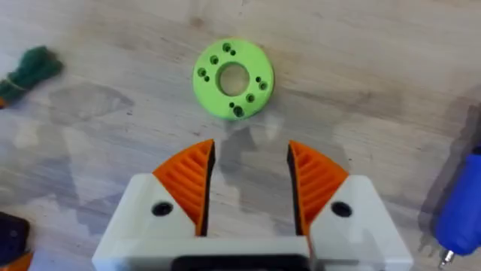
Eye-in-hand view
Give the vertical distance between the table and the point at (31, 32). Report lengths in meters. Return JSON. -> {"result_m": 0.00}
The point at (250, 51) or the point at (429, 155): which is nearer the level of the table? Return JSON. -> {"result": "point at (429, 155)"}
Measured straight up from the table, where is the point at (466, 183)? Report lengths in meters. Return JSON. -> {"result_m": 0.03}
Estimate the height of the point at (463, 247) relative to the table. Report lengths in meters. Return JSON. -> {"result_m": 0.04}
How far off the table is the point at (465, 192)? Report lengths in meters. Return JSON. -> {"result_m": 0.03}
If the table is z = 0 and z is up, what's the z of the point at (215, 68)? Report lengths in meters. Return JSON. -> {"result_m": 0.02}
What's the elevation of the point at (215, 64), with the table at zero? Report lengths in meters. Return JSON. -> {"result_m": 0.02}
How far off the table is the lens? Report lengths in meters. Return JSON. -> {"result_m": 0.32}
